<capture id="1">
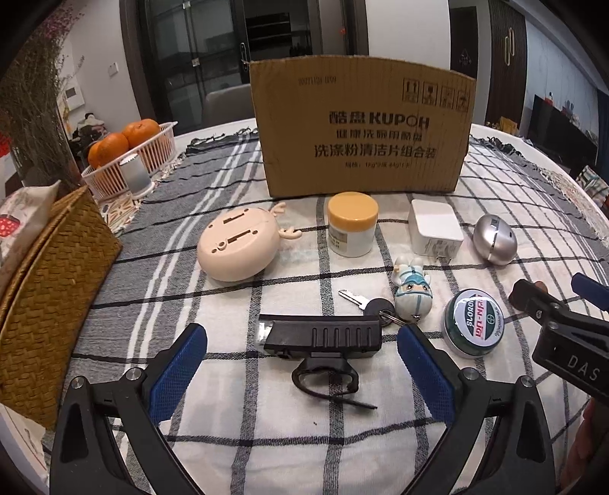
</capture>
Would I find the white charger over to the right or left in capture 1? right
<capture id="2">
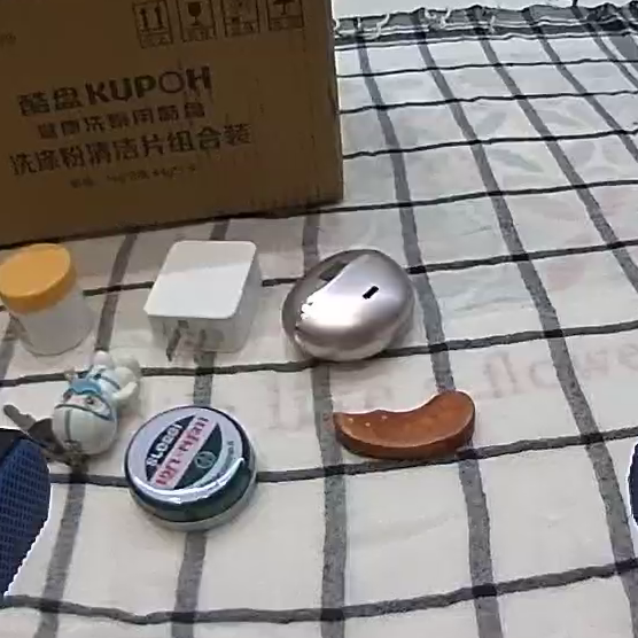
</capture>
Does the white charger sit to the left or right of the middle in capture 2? left
